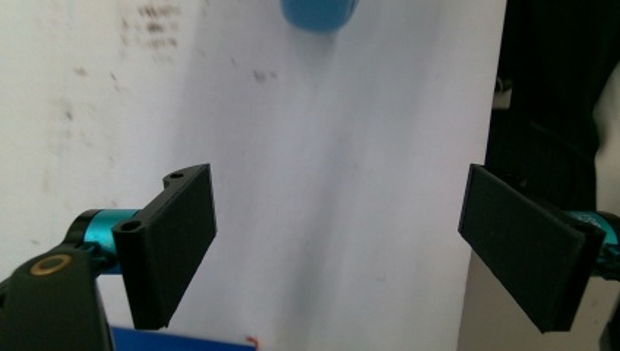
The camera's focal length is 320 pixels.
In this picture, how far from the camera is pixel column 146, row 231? 0.066m
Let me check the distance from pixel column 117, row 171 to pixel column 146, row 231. 0.190m
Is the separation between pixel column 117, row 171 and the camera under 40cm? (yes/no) yes
